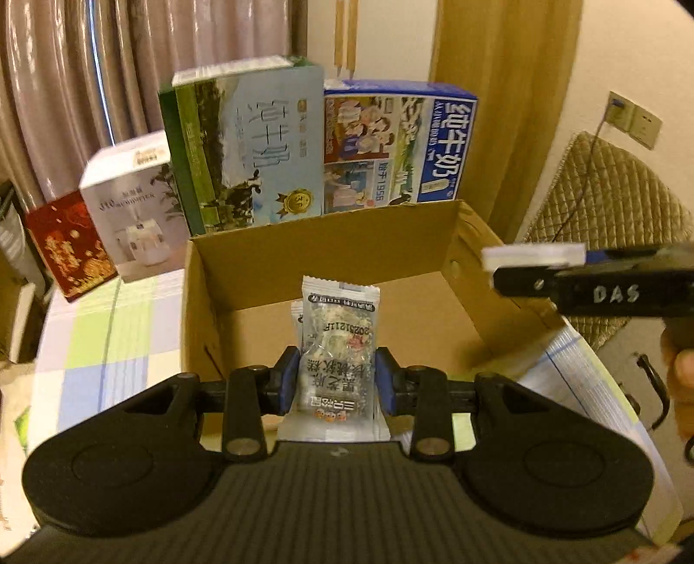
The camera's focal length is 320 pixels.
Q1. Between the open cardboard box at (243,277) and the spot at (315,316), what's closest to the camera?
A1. spot at (315,316)

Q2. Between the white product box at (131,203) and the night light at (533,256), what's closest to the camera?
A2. night light

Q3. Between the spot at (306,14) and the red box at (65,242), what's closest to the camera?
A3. red box at (65,242)

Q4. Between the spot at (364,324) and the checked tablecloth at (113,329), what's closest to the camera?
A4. spot at (364,324)

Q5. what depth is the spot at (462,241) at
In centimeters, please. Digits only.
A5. 40.3

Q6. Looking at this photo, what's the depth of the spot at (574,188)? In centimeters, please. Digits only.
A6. 67.6

